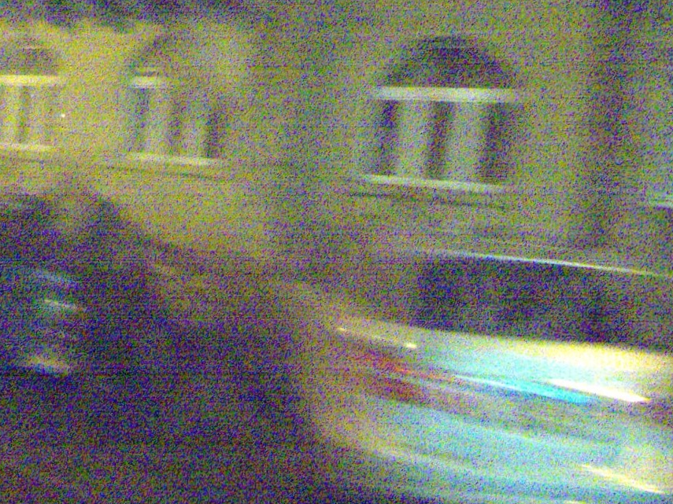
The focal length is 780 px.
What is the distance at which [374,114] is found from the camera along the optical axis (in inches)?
429

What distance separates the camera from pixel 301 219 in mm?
10964

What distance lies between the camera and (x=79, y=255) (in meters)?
5.20

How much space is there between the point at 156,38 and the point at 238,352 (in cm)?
583

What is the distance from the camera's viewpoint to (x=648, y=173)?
9330mm

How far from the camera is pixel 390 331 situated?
3.67m

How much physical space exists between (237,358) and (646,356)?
452 centimetres

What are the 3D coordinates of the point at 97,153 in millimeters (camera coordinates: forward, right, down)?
(11955, -3808, -1505)

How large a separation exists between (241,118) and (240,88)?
1.37 ft

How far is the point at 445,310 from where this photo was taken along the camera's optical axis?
367 centimetres

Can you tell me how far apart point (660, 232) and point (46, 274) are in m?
6.98

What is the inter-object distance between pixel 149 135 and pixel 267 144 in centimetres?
229

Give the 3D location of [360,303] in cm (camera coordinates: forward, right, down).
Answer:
(394, 10, 25)

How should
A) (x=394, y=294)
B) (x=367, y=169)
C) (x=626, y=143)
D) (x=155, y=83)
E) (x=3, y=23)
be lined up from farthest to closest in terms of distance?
(x=3, y=23)
(x=155, y=83)
(x=367, y=169)
(x=626, y=143)
(x=394, y=294)

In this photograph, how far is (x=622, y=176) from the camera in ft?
30.7

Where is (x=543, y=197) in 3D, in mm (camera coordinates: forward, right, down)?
(9746, 2400, -633)

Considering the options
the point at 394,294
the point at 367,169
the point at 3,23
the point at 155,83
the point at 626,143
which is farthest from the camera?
the point at 3,23

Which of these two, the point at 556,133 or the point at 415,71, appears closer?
the point at 556,133

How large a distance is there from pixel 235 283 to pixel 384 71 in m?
3.49

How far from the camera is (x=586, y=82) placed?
9.59 meters

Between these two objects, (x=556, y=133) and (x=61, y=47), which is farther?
(x=61, y=47)

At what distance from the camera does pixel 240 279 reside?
1089cm

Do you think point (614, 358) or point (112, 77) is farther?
point (112, 77)
